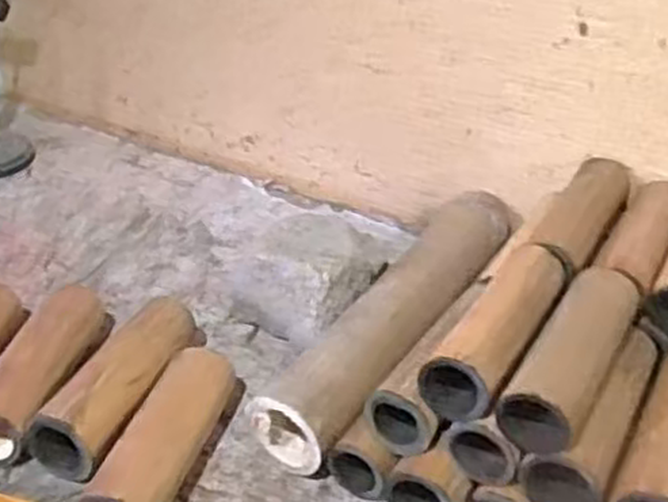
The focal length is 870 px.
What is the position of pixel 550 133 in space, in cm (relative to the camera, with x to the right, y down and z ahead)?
(21.6, -11.7, 87.7)

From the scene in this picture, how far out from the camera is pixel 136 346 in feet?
2.29

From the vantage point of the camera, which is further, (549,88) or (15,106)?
(15,106)

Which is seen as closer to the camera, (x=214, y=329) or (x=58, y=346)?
(x=58, y=346)

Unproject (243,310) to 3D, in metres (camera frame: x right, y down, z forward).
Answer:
(-0.087, 0.056, 0.827)

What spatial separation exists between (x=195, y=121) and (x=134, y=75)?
0.335ft

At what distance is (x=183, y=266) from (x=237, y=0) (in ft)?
1.03

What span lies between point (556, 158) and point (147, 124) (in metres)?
0.54

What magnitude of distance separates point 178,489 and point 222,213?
0.42 meters

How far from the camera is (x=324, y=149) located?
101.6 centimetres

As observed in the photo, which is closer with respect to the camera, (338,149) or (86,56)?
(338,149)

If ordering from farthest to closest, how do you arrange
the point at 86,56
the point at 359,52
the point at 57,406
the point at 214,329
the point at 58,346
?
1. the point at 86,56
2. the point at 359,52
3. the point at 214,329
4. the point at 58,346
5. the point at 57,406

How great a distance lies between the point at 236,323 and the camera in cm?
84.6

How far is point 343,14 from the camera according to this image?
917 millimetres

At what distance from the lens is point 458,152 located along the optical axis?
3.072 feet

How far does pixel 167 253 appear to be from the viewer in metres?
0.94

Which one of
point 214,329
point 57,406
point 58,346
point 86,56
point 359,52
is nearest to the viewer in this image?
point 57,406

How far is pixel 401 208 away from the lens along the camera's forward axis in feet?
3.28

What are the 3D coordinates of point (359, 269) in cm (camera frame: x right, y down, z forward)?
(2.3, 1.7, 79.1)

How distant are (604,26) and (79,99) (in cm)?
70.0

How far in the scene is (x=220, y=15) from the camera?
101.9 centimetres

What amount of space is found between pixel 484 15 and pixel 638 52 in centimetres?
15.0

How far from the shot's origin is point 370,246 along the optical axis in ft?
2.80
